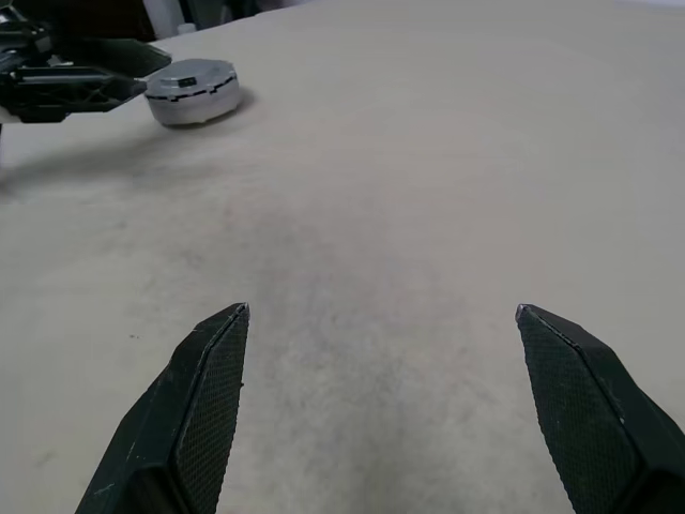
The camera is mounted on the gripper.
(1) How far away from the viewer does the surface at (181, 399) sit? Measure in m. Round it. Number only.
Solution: 0.07
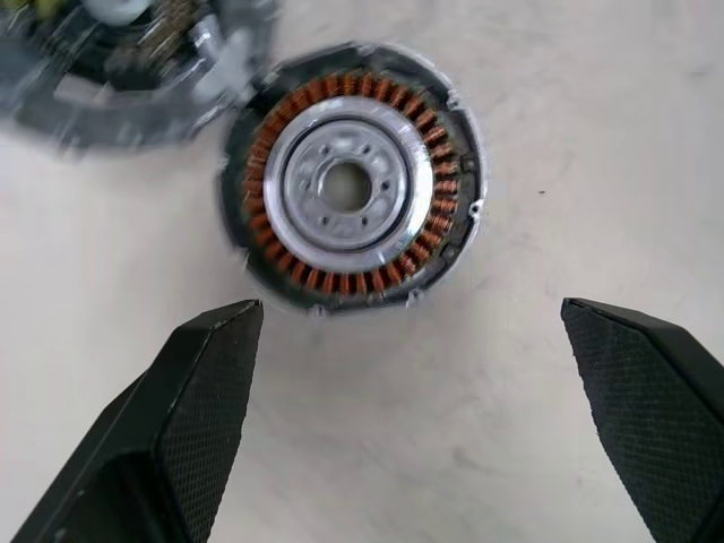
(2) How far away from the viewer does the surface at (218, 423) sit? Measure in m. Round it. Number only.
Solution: 0.07
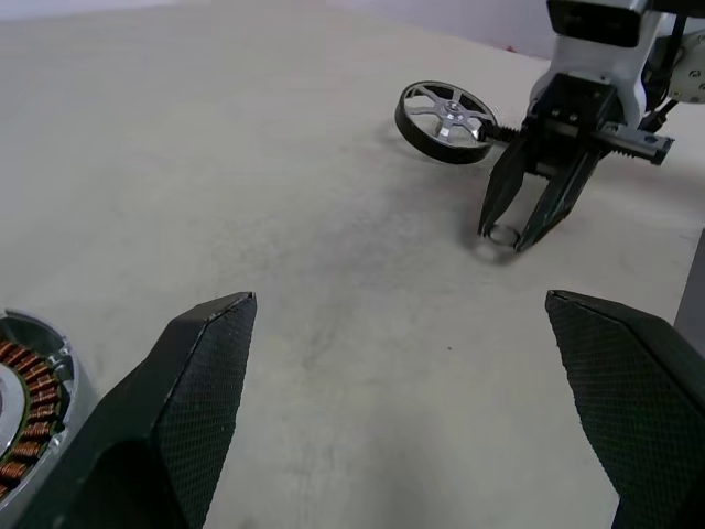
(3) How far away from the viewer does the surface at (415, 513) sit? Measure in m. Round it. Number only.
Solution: 0.15
